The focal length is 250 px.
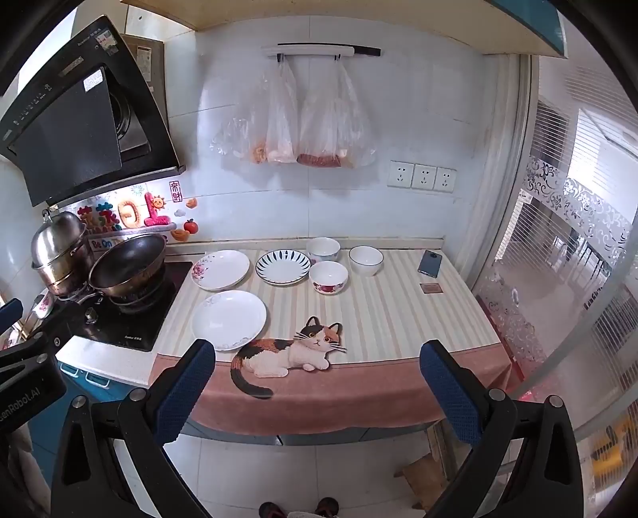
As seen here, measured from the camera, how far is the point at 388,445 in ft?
3.162

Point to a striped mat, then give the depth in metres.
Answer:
(383, 310), 0.680 metres

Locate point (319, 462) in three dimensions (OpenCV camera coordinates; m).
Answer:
(0.005, 0.920, 0.909)

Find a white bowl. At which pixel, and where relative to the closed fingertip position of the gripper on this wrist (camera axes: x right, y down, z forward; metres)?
(322,249), offset (0.015, -0.106, 0.717)

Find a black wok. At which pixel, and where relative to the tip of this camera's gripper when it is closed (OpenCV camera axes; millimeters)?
(127, 267), offset (-675, -46, 552)

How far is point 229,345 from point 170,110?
2.398 feet

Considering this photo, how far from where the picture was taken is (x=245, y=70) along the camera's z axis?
50.9cm

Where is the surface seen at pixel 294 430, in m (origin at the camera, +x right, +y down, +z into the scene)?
(-0.066, 0.446, 0.575)

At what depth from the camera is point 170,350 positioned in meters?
0.541

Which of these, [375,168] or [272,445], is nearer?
[375,168]

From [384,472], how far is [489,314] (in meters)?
0.875

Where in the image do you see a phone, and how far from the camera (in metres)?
(430, 263), 0.850 metres

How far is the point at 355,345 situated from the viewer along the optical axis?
0.587 meters

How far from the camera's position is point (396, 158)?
71.4 cm

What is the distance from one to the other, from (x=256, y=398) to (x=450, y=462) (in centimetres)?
97.7

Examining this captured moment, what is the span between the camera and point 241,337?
0.586 metres

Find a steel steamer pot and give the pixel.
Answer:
(59, 255)

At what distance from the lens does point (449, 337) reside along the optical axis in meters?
0.593

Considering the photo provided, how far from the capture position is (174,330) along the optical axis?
0.594 meters

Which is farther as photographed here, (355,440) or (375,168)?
(355,440)

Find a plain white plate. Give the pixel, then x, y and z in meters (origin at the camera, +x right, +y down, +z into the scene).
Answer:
[229,319], at (-0.241, 0.135, 0.627)

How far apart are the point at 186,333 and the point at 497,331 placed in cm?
100.0

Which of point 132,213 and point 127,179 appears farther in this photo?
point 132,213
